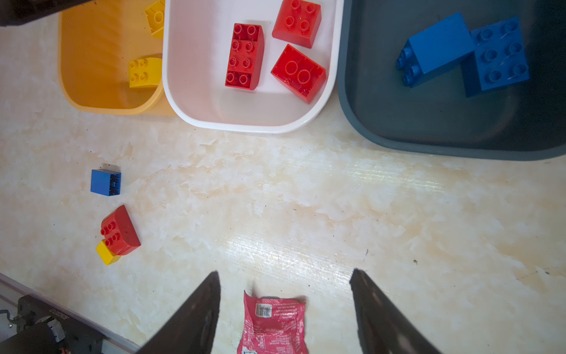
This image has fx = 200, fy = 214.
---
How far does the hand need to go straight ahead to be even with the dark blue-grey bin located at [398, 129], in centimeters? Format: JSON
{"answer_cm": 12.9}
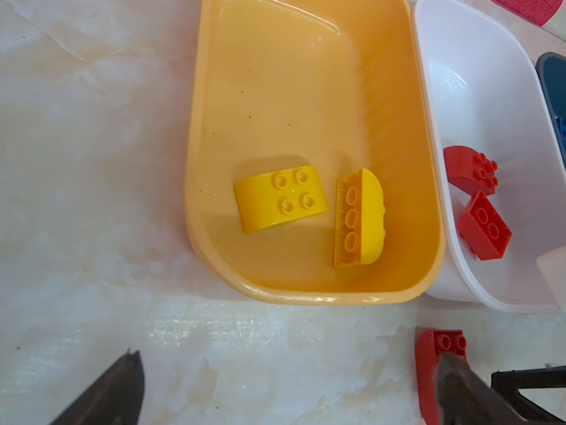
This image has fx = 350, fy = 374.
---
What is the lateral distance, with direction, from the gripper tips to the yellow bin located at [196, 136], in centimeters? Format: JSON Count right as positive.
{"right_cm": -4.3}
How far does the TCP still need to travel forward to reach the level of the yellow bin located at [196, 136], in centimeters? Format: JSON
{"answer_cm": 9.6}
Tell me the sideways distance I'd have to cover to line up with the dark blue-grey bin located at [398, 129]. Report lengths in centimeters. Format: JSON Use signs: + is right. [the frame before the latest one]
{"right_cm": 11.4}
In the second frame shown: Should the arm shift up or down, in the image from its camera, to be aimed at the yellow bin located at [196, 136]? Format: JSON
{"answer": "up"}
